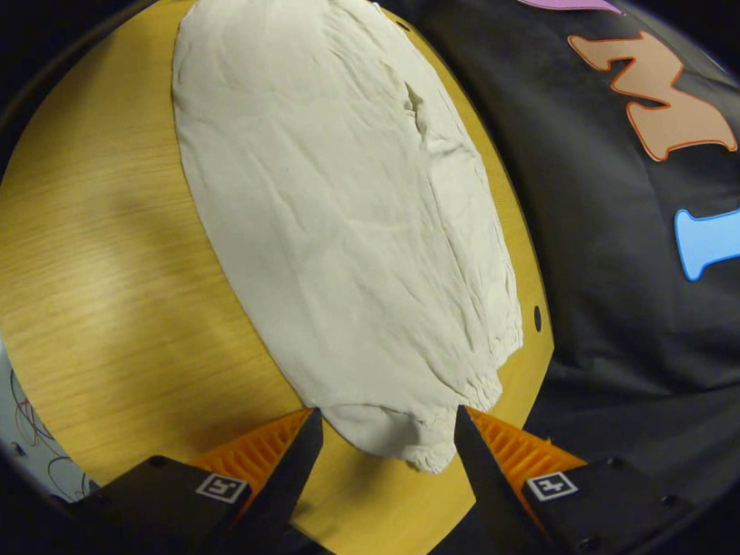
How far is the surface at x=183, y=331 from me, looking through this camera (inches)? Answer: About 4.0 inches.
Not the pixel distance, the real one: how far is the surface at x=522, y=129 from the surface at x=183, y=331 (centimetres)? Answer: Roughly 68.0 centimetres in a straight line.
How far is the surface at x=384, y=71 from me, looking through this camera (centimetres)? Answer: It's roughly 23.0 centimetres from the lens.
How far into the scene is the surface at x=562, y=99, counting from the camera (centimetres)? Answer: Approximately 38.6 centimetres.
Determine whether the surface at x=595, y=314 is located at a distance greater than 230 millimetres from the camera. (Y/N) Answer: Y
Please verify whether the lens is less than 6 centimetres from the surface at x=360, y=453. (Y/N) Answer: N
